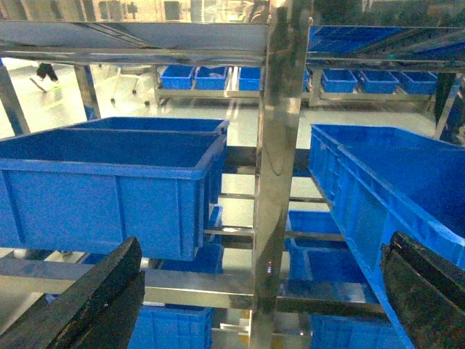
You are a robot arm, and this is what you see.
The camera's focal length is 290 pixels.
Measured sideways from the fingers, the position of the dark-blue crate at pixel (110, 182) is 8.4 in left.
In the gripper's forward direction, the gap from the tips to the dark-blue crate at pixel (110, 182) measures 12.9 in.
